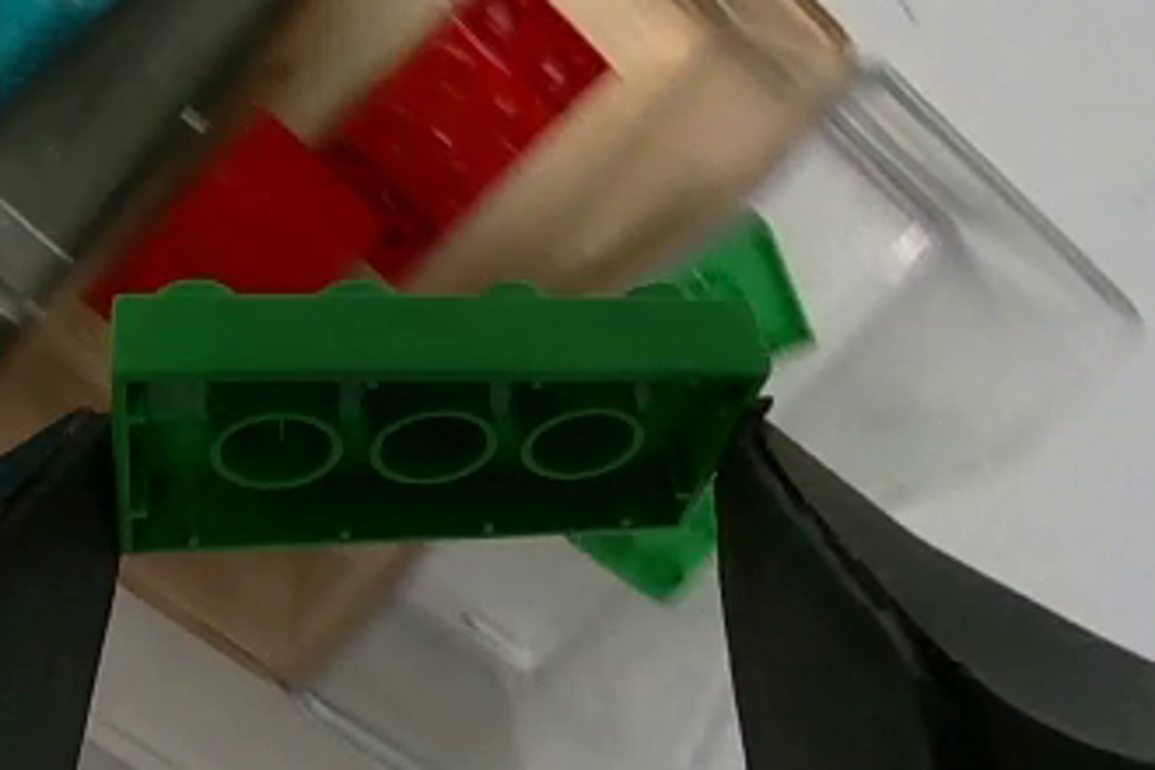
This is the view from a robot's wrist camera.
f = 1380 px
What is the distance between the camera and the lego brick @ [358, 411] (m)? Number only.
0.137
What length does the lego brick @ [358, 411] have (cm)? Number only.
6.2
